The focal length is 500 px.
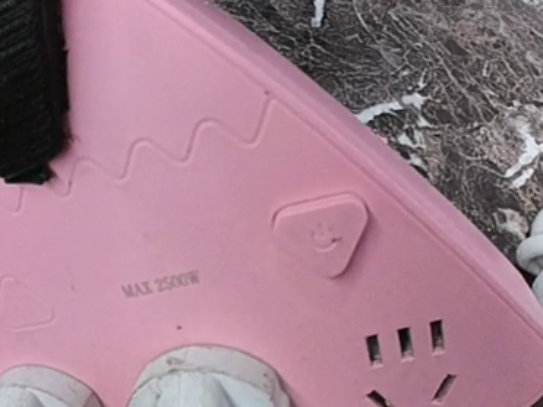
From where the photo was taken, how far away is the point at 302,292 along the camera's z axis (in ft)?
0.29

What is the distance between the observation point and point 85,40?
0.246 feet

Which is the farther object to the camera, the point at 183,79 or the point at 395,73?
the point at 395,73

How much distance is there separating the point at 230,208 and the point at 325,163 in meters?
0.02

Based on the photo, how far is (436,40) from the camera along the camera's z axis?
22.9 centimetres

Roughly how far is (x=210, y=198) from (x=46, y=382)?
55 mm

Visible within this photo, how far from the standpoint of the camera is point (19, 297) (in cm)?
9.2

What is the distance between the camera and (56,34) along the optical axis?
7.2 cm

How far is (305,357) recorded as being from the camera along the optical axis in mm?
92

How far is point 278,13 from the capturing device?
8.98 inches

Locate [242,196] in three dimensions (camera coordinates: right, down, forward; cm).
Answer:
(-0.5, -0.1, 8.3)

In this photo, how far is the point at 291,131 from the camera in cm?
7.9

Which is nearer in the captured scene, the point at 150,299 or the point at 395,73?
the point at 150,299

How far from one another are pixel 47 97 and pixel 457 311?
0.08 m

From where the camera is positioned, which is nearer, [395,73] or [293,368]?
[293,368]

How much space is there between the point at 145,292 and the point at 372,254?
0.04 m

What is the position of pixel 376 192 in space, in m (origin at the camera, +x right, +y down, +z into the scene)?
(0.017, -0.002, 0.081)

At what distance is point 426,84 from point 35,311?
0.611 feet

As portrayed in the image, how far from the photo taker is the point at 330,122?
79mm

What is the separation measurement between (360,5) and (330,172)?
184mm

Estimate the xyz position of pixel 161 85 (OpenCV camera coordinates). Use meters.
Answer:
(-0.017, -0.019, 0.077)
